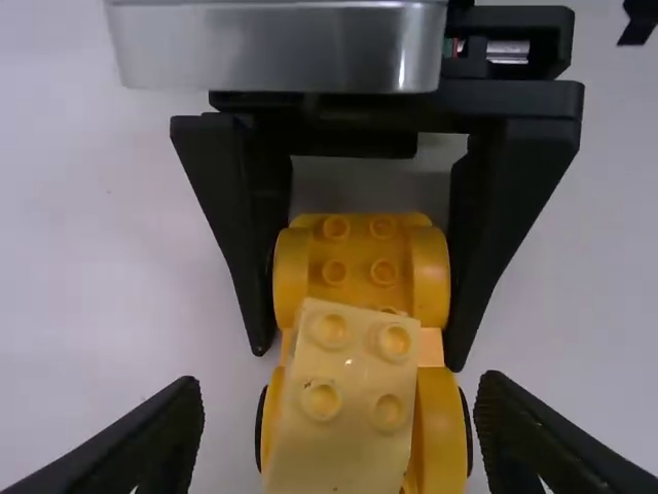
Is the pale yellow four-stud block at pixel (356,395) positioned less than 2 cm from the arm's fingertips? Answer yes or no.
Yes.
